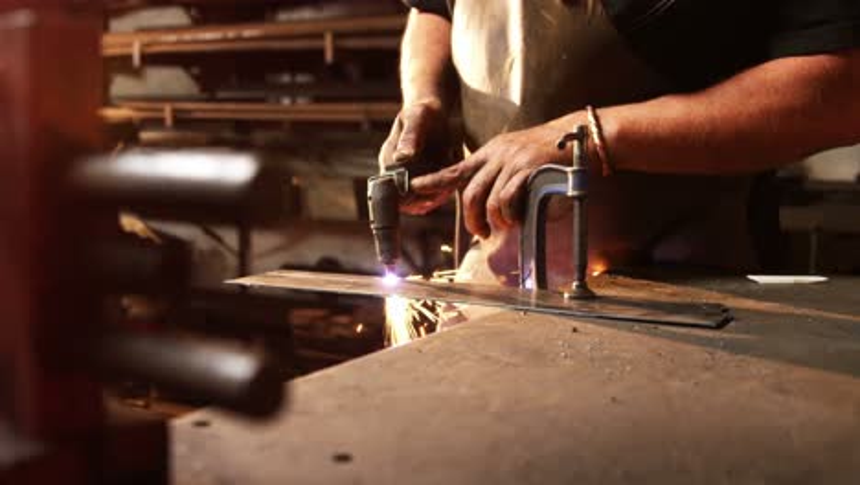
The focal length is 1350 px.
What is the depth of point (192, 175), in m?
0.753
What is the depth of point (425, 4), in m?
1.865
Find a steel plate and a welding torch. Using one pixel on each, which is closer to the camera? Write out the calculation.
Steel plate: pixel (497, 298), depth ≈ 129.6 cm
Welding torch: pixel (386, 214), depth ≈ 147.7 cm
Depths: 129.6 < 147.7
Closer: steel plate
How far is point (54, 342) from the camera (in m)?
0.772
